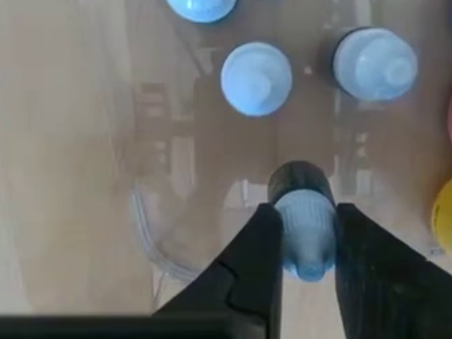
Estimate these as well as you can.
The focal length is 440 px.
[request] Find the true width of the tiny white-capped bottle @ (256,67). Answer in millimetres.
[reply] 17 mm
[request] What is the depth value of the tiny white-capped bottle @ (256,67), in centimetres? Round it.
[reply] 10 cm
